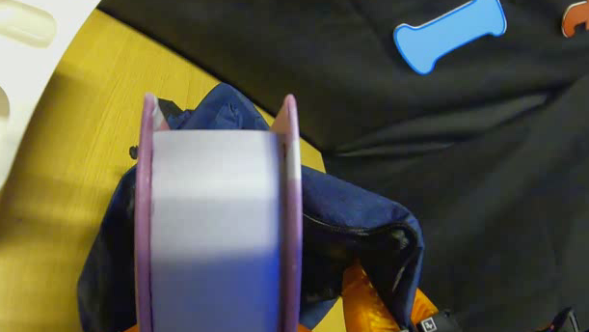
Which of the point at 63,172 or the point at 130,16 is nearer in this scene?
the point at 63,172

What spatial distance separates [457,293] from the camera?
0.844m

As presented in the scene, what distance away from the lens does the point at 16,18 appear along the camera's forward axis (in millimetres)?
113

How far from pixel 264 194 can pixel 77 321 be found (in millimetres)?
245

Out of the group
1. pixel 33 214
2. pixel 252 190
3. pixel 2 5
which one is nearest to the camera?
pixel 252 190

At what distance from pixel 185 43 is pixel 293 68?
0.629 feet

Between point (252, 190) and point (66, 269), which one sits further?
point (66, 269)

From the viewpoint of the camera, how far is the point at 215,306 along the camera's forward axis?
0.065 metres

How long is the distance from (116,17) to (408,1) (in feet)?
1.510

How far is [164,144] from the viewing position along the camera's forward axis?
7.1cm

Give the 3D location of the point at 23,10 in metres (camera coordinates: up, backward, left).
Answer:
(0.122, -0.115, 0.161)

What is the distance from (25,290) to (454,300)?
113.0 centimetres

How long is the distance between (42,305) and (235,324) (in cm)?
22.6

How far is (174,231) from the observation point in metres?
0.066

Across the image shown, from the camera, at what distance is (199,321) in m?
0.062

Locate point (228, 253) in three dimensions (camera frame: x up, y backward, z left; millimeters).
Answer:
(-23, -69, 15)

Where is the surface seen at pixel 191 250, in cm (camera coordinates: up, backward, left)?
(-2.2, -6.6, 2.4)

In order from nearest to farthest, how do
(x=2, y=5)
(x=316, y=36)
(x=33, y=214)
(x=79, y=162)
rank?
1. (x=2, y=5)
2. (x=33, y=214)
3. (x=79, y=162)
4. (x=316, y=36)

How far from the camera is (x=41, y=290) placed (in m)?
0.168

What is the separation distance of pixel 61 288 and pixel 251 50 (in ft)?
1.531

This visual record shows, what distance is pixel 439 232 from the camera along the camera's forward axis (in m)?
0.669

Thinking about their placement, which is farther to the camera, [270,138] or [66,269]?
[66,269]

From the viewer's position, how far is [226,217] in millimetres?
71
